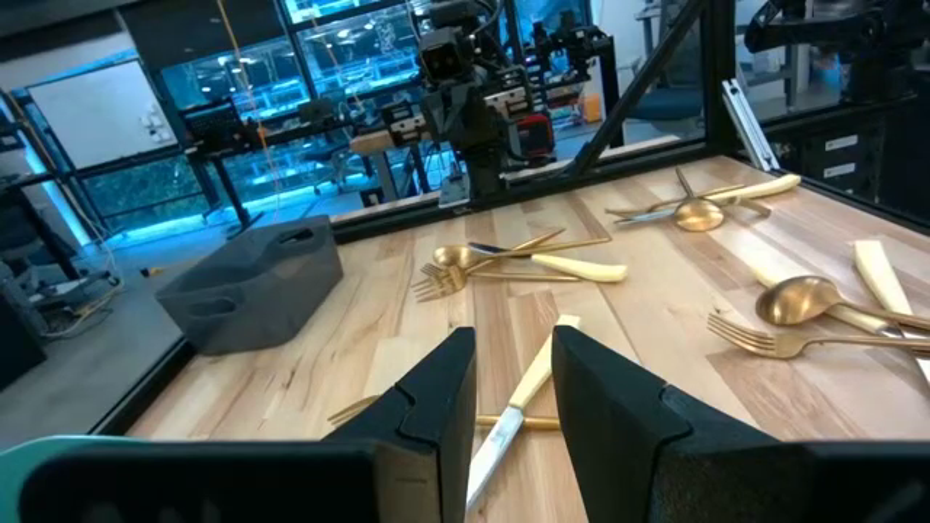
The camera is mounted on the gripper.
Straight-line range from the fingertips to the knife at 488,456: 20 cm.
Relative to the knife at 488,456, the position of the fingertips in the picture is higher.
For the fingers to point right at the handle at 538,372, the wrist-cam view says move down.
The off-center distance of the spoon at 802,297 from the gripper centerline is 23 cm right.
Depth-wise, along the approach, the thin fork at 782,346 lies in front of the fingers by 19 cm.
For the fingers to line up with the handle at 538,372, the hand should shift 4 cm right.
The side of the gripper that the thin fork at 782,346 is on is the right.
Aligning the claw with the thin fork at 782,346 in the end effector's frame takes 20 cm right and 11 cm down.
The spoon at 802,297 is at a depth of 34 cm.
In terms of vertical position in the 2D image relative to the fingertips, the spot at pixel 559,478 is further down.
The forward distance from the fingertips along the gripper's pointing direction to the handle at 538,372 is 20 cm.
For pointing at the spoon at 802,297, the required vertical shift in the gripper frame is down.
